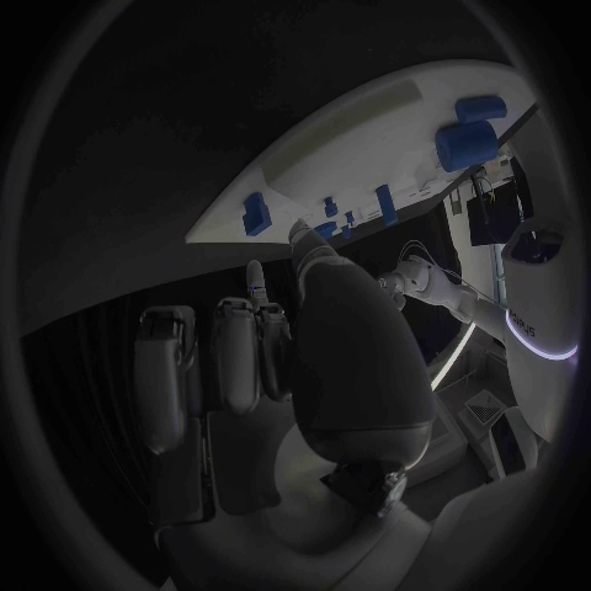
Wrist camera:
Pick the farther one: the spot at <281, 144> or the spot at <213, 224>.
[A] the spot at <213, 224> [B] the spot at <281, 144>
=> [A]
Pick the farther one: the spot at <145, 241> or the spot at <358, 133>.
[A] the spot at <358, 133> [B] the spot at <145, 241>
=> [B]
Pick the farther one: the spot at <245, 190> or the spot at <324, 153>.
[A] the spot at <245, 190> [B] the spot at <324, 153>
=> [A]
Taking 20 cm as the threshold, is the spot at <269, 165> beyond it from the camera?
[A] No [B] Yes
=> [A]
If you stretched a string from the spot at <269, 165> straight to the spot at <281, 144>, how long would it be?
=> 1.4 cm.
